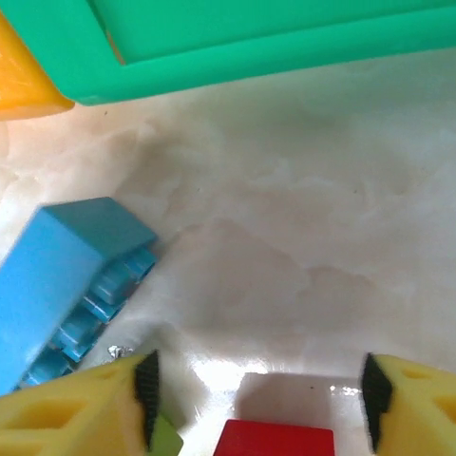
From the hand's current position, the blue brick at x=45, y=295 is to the left.
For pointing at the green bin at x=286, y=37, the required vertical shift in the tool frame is up.
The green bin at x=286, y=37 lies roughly 7.6 cm from the fingertips.
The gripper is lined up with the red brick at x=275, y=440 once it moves 0.4 cm right and 2.4 cm down.
